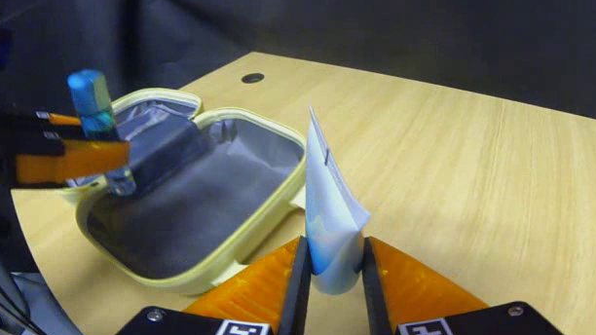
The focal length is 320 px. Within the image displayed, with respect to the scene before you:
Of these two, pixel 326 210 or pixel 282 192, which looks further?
pixel 282 192

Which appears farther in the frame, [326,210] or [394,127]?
[394,127]

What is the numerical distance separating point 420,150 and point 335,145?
0.421ft

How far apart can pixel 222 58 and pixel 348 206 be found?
0.83 metres

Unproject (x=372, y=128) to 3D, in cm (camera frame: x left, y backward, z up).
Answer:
(-12.0, -49.0, 7.0)

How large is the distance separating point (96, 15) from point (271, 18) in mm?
561

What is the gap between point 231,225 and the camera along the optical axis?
1.248ft

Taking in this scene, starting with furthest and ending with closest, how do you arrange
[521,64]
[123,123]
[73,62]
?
[73,62] → [123,123] → [521,64]

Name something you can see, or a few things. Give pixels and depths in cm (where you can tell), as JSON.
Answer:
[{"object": "white-and-blue tube", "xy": [330, 220], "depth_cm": 12.2}, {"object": "blue bottle", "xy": [93, 103]}, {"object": "suitcase", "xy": [201, 205], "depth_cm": 40.3}, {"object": "wooden table", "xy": [484, 186], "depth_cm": 36.2}]

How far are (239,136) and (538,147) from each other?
468 mm

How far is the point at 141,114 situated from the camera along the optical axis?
1.761 ft

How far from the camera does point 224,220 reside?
0.39 meters

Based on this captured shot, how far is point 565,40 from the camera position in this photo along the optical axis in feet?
1.03

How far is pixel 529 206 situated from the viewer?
0.32 m

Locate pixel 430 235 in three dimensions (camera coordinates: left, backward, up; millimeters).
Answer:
(-148, -330, -94)

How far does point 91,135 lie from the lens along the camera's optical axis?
233 mm

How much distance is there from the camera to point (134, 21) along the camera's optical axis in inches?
31.84

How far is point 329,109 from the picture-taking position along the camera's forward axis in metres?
0.55
